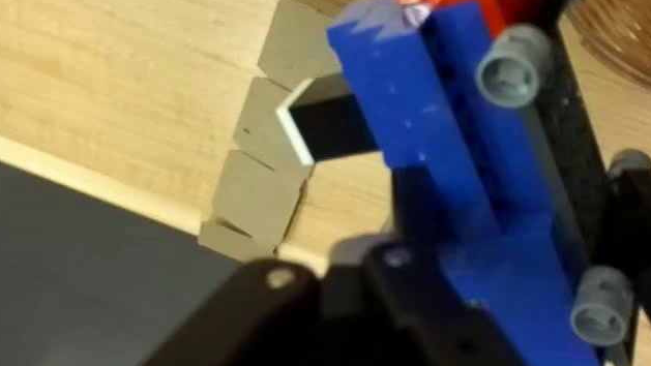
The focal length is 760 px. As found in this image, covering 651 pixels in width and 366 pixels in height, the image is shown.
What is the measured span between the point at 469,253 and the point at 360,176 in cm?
21.8

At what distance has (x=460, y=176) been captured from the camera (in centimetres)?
15.2

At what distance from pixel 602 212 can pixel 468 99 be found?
0.04 meters

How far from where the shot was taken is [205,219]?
0.43 meters

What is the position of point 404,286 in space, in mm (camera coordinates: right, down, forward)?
(12, 16, 115)

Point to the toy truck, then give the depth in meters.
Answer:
(478,160), 0.151 meters

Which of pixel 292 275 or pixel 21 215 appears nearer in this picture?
pixel 292 275

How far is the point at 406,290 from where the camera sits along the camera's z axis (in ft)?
0.37

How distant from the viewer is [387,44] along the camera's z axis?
0.467ft

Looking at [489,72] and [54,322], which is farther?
[54,322]

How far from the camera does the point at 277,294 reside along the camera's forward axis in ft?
0.37

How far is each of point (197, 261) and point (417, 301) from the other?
1.82 m

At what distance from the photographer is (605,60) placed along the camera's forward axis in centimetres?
25.0

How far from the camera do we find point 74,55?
413mm

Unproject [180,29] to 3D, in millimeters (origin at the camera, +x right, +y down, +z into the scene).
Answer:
(-71, -76, 377)

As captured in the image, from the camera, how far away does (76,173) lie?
1.498 feet

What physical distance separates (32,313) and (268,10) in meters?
2.12

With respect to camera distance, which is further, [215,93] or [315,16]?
[215,93]
